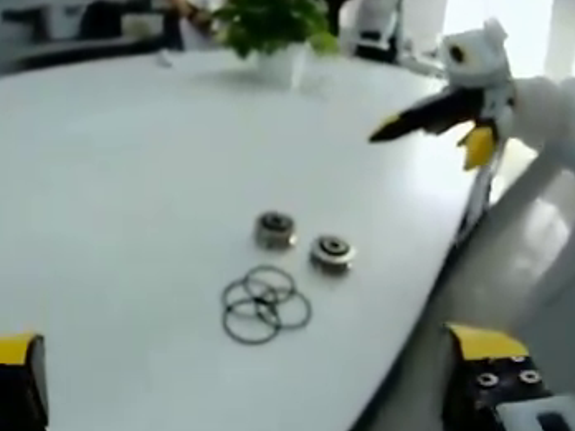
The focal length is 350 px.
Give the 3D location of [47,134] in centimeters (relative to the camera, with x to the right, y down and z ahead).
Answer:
(-39.5, -12.6, 47.0)

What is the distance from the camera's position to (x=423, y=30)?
435.4cm

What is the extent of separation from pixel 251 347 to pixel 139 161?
12.48 inches

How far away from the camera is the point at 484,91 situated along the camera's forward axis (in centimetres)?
32.6

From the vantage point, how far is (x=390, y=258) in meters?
0.353

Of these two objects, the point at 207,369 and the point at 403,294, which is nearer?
the point at 207,369

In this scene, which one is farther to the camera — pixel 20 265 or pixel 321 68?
pixel 321 68

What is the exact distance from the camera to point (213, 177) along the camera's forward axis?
43.8 centimetres

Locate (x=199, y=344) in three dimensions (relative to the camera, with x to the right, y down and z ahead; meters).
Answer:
(-0.059, 0.093, 0.232)

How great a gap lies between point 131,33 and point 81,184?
2.341m

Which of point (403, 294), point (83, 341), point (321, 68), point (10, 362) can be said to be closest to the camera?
point (10, 362)

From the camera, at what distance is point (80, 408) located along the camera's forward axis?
16.5 centimetres

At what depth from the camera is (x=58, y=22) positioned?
5.380 feet

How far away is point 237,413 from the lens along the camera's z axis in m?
0.193

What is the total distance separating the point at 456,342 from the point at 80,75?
1072 mm

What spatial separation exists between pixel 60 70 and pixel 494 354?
1.214m

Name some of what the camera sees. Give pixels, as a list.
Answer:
- rings (265, 307)

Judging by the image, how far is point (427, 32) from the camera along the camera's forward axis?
14.224 feet
